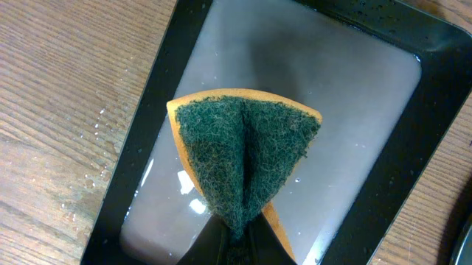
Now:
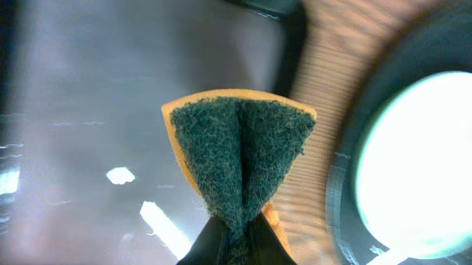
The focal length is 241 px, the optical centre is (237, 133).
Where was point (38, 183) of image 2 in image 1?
[169, 172]
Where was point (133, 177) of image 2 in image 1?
hidden
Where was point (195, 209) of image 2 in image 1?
[292, 232]
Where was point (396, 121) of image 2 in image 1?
out of view
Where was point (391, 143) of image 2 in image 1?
out of view
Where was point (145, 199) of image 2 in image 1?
hidden
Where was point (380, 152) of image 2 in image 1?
out of view
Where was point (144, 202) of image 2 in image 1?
hidden
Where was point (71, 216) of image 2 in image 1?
[185, 208]
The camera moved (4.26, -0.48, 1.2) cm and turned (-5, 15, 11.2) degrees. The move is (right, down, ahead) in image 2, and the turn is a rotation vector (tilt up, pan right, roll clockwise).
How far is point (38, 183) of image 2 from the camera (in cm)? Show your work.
In image 1: (169, 172)
Lens distortion: small
Without the rotation = (169, 172) rotated by (5, -15, -11.2) degrees = (104, 174)
Parallax in x = 104 − 38 = 66 px
Pixels from centre = 104 − 237 = -133 px
Depth = (focal length × move right − pixels from centre × move ahead) ÷ parallax = (241 × 4.26 − (-133) × 1.2) ÷ 66 = (1026.66 − (-159.6)) ÷ 66 = 1186.26 ÷ 66 = 18.0 cm
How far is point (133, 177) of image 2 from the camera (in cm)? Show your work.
In image 1: hidden, so can't triangulate
Depth by eye ≈ 18.8 cm
